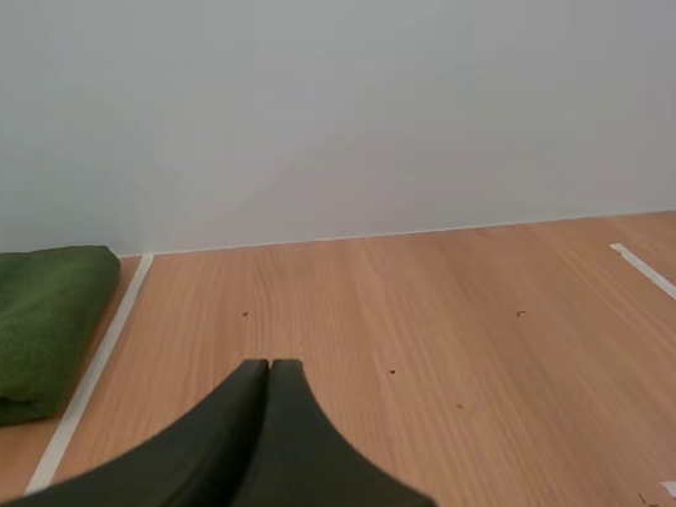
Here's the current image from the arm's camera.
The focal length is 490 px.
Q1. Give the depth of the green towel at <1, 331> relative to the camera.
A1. ~12.5 inches

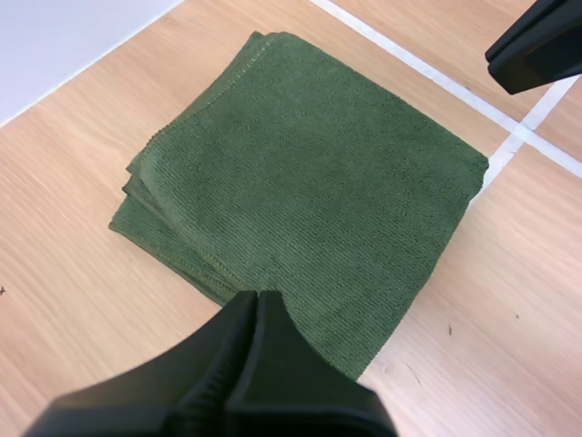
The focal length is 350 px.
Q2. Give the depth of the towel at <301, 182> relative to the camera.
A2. ~8.9 inches

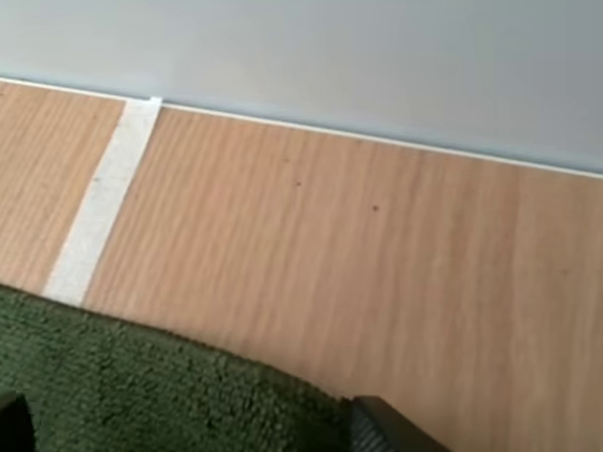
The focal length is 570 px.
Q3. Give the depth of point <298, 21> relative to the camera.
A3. ~4.8 inches

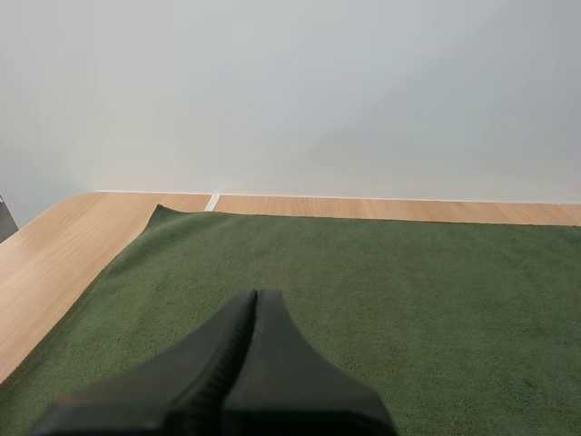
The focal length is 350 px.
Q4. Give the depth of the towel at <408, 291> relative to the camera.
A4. ~12.6 inches

